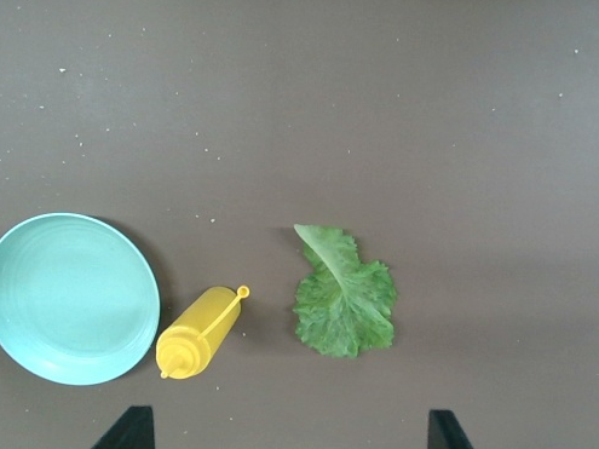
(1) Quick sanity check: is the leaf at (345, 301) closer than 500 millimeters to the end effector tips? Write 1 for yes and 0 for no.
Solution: 1
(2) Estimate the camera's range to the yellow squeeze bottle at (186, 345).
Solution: 389 millimeters
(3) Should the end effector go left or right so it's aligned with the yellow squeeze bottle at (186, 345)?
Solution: left
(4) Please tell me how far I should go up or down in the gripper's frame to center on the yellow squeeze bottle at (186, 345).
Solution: 46 millimeters down
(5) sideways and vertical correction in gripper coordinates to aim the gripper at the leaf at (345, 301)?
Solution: 35 millimeters right and 39 millimeters down
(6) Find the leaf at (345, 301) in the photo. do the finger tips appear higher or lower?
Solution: lower
